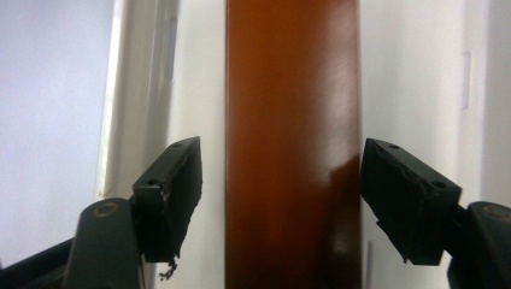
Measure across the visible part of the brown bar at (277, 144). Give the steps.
Physical span ~ 4.1 cm
Endpoints: (227, 144), (358, 144)
Span in pixels = 358 - 227 = 131 px
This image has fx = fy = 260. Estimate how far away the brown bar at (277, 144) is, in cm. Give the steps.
Distance from the camera = focal length * physical span / span in pixels = 260 * 4.1 / 131 = 8.1 cm
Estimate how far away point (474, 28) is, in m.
0.155
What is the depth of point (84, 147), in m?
0.138
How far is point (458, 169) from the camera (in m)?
0.154
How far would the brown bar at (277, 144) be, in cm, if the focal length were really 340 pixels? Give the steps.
Distance from the camera = focal length * physical span / span in pixels = 340 * 4.1 / 131 = 10.6 cm
